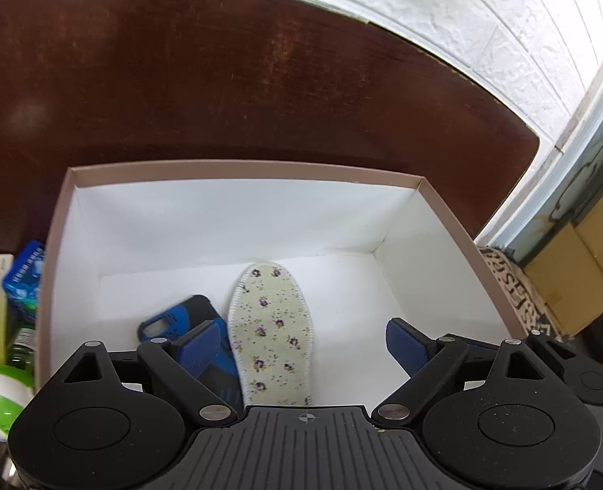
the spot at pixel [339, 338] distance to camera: 26.9 centimeters
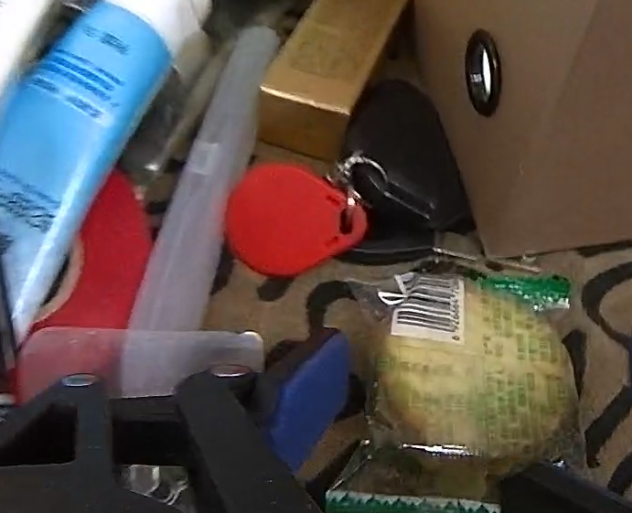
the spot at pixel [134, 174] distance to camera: 19.2 centimeters
